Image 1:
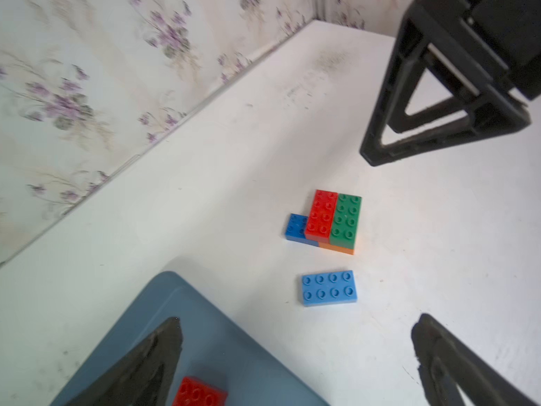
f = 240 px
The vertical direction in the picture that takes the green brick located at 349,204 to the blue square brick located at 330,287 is down.
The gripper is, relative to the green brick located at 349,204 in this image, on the left.
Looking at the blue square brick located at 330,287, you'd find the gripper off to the left in this shot.
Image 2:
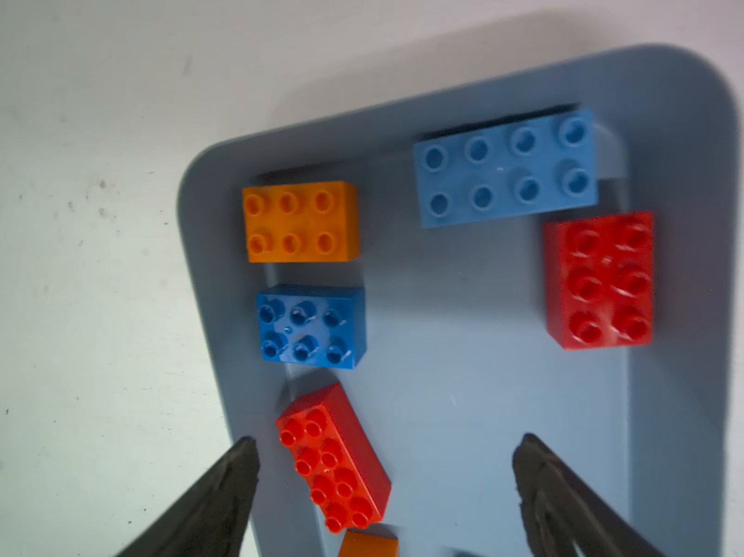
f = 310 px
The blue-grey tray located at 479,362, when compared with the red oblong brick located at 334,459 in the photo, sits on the right.
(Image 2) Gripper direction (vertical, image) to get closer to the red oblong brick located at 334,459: down.
